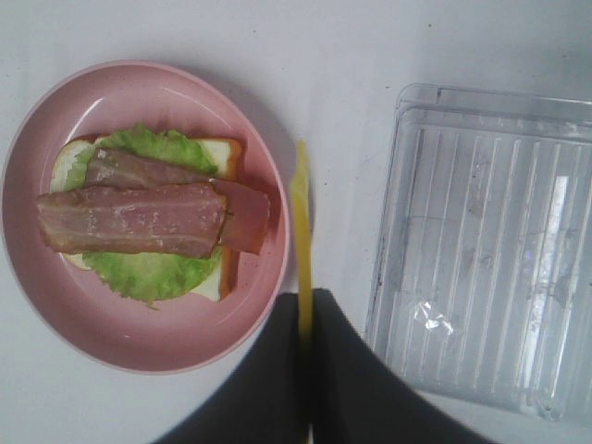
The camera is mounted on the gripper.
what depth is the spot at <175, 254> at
Roughly 296 mm.
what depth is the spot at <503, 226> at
Roughly 288 mm.
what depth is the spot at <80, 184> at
Roughly 308 mm.
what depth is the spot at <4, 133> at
Roughly 354 mm.
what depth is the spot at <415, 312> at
Roughly 305 mm.
